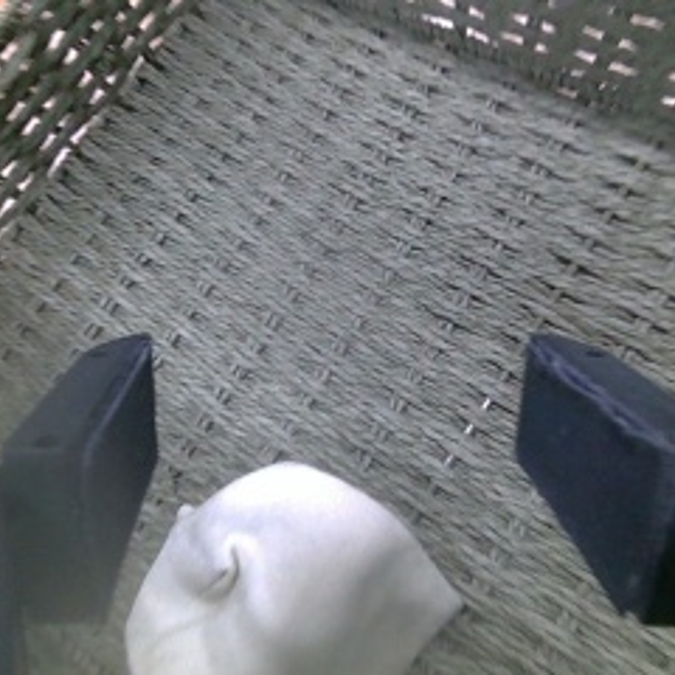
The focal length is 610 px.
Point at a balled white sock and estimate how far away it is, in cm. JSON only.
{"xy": [285, 592], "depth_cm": 15.1}
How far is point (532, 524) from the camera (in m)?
0.179
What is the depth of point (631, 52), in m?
0.189
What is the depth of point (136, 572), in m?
0.198
